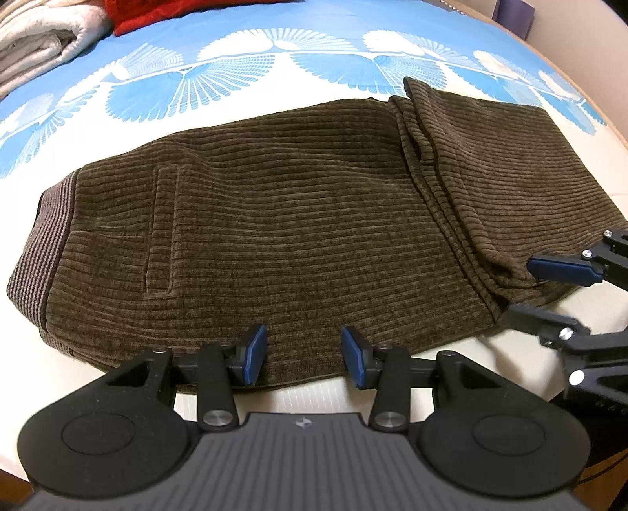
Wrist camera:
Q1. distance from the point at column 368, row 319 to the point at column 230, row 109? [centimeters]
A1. 27.7 cm

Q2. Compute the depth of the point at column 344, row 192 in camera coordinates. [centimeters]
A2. 22.3 cm

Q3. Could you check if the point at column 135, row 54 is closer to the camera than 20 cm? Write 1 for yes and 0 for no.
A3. 0

